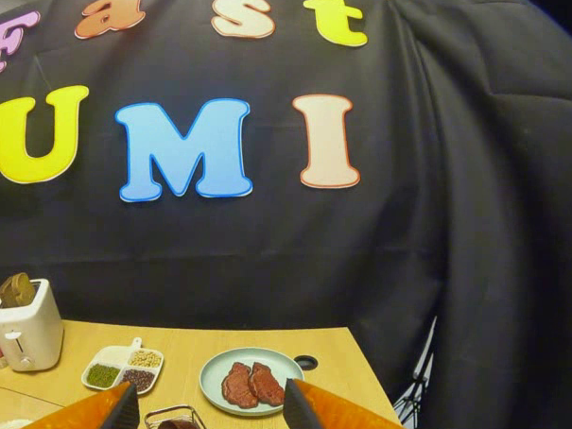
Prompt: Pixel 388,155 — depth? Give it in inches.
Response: approximately 32.6 inches

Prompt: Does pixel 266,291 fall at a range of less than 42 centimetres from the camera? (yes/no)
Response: no

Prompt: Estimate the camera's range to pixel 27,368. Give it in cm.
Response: approximately 37.3 centimetres

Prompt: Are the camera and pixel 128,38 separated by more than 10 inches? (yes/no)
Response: yes

